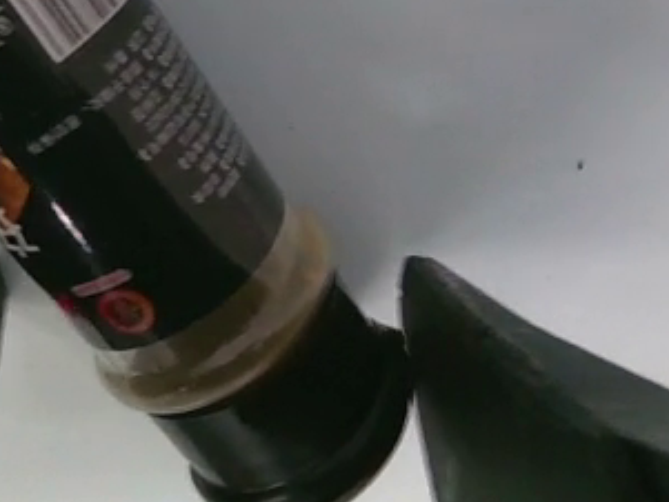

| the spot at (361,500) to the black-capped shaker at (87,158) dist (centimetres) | 11.5 |
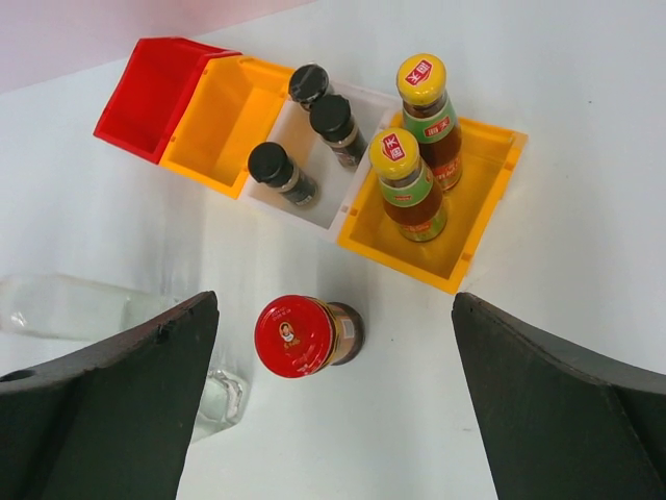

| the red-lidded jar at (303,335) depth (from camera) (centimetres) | 32.0 |
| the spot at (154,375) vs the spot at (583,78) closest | spot at (154,375) |
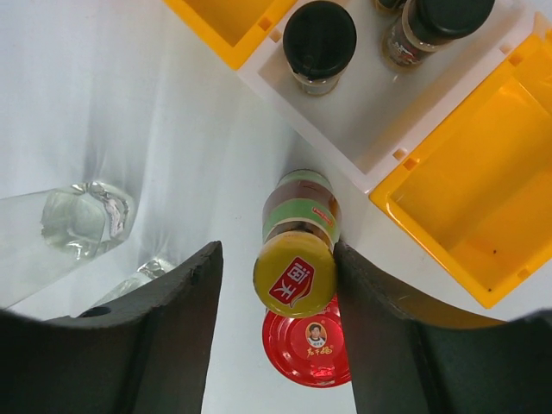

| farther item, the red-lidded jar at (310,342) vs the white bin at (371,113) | white bin |
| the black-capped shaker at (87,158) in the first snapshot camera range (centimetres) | 10.6 |
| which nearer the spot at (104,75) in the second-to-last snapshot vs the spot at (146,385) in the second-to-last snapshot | spot at (146,385) in the second-to-last snapshot |
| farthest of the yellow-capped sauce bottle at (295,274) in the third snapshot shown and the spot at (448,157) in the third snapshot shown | spot at (448,157) in the third snapshot shown |
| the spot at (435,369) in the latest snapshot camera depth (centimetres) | 5.5 |
